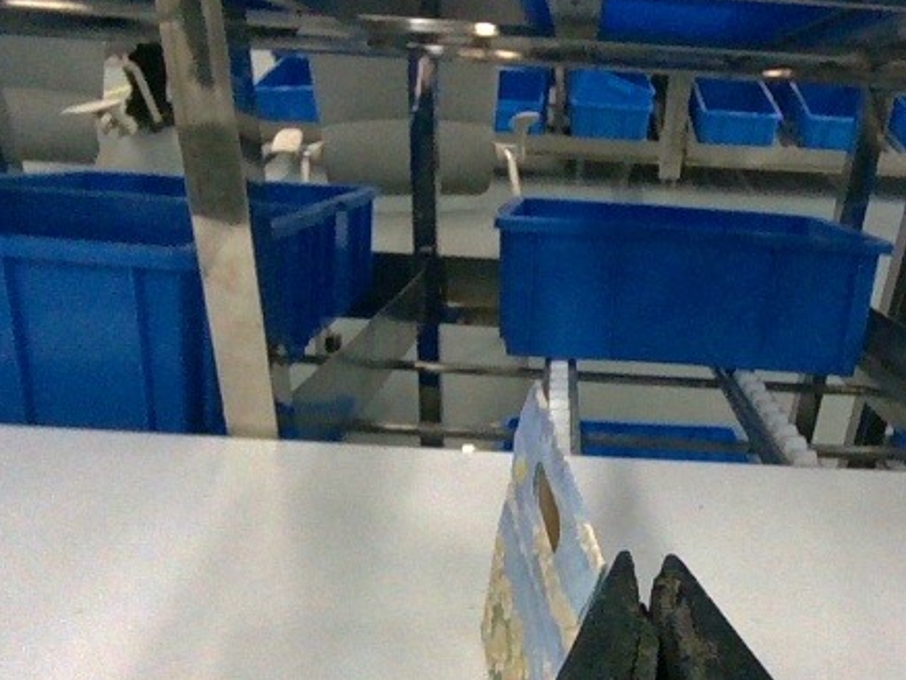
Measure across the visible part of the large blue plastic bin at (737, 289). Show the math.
Real size ≈ 44.0 cm
Opposite edges: (503, 275), (869, 297)
Size in pixels = sqrt((869 - 503)^2 + (297 - 275)^2) = 367 px
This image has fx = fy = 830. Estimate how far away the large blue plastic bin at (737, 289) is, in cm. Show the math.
Distance from the camera = focal length * real size / size in pixels = 830 * 44.0 / 367 = 99.5 cm
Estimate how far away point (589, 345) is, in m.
1.024
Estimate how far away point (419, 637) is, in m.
0.450
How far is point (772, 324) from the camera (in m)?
1.011
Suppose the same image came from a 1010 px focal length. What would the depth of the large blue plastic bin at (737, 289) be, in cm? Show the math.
Distance from the camera = focal length * real size / size in pixels = 1010 * 44.0 / 367 = 121.1 cm
